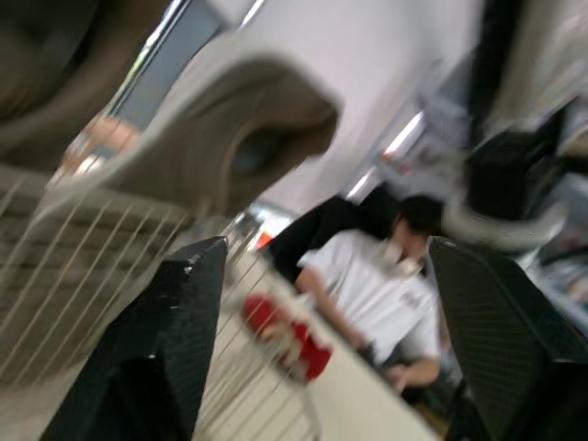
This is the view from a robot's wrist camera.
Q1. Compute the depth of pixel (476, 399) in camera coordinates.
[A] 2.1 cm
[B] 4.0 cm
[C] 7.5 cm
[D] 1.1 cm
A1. C

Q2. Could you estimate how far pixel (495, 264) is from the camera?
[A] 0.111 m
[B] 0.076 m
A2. B

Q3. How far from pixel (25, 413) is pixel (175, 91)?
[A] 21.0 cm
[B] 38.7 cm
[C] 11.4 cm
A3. A

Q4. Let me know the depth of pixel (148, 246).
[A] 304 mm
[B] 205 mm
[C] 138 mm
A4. B

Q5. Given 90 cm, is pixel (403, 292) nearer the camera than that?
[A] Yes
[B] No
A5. B

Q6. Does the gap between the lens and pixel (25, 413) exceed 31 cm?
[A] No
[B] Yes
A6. A

